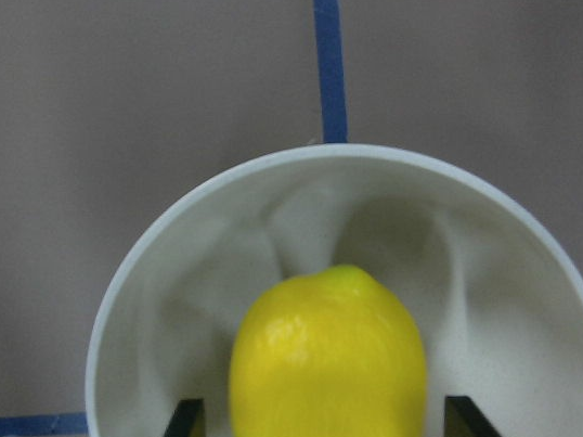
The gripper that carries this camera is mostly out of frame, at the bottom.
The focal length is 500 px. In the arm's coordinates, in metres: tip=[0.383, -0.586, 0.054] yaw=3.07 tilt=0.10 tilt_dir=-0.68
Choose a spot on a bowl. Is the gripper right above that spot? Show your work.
Bowl: at (497, 300)
Where the gripper would land: (322, 417)
Error right in the image: about 0.069 m
Error up in the image: about 0.029 m
Image right, in the arm's axes = (cos(yaw), sin(yaw)) = (cos(3.07), sin(3.07)) = (-0.997, 0.072)
Image up, in the arm's axes = (-sin(yaw), cos(yaw)) = (-0.072, -0.997)
Move = error right * image right + error up * image up = 0.069 * (-0.997, 0.072) + 0.029 * (-0.072, -0.997) = (-0.071, -0.024) m
New position = tip + move = (0.383, -0.586) + (-0.071, -0.024) = (0.312, -0.610) m
Length of the move = sqrt((-0.071)^2 + (-0.024)^2) = 0.075 m
Lined up (within 0.02 m)? 0.075 >= 0.02, so no
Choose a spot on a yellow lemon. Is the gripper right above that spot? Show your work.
Yellow lemon: at (329, 372)
Where the gripper would land: (322, 417)
Error right in the image: about 0.003 m
Error up in the image: about 0.016 m
Image right, in the arm's axes = (cos(yaw), sin(yaw)) = (cos(3.07), sin(3.07)) = (-0.997, 0.072)
Image up, in the arm's axes = (-sin(yaw), cos(yaw)) = (-0.072, -0.997)
Move = error right * image right + error up * image up = 0.003 * (-0.997, 0.072) + 0.016 * (-0.072, -0.997) = (-0.004, -0.016) m
New position = tip + move = (0.383, -0.586) + (-0.004, -0.016) = (0.379, -0.602) m
Length of the move = sqrt((-0.004)^2 + (-0.016)^2) = 0.016 m
Lined up (within 0.02 m)? 0.016 < 0.02, so yes
